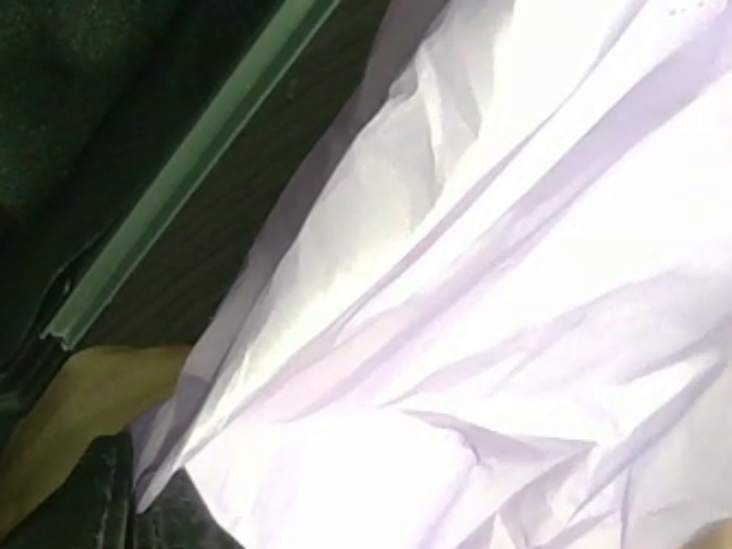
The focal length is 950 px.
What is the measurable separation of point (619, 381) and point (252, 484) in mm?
87

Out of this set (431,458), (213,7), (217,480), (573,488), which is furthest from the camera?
(573,488)

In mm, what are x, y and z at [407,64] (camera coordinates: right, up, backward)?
(6, 35, -167)

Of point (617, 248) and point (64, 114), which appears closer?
point (64, 114)

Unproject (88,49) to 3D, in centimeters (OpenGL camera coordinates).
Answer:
(-3.3, 2.7, -11.0)

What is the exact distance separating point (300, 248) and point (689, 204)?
0.308 ft

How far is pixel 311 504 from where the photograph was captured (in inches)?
7.17

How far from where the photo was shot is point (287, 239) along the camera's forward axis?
0.15 meters

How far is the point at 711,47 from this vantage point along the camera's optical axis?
200 millimetres

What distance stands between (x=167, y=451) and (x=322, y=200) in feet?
0.16

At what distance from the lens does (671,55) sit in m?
0.20

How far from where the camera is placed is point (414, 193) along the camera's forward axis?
0.17m

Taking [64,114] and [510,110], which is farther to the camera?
[510,110]

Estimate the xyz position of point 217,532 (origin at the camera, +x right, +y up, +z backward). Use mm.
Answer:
(-16, -28, -102)

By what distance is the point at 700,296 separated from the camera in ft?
0.71

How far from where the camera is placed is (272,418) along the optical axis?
168mm

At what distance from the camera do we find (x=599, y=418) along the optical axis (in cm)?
21.7

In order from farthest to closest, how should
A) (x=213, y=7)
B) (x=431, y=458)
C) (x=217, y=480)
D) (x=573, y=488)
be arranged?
(x=573, y=488) → (x=431, y=458) → (x=217, y=480) → (x=213, y=7)

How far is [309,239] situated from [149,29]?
5.0 cm

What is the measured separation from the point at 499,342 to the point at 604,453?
4.4 centimetres

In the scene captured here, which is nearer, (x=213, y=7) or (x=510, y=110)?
(x=213, y=7)

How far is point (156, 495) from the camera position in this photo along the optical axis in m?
0.11

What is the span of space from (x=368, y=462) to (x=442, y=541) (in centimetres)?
3.0
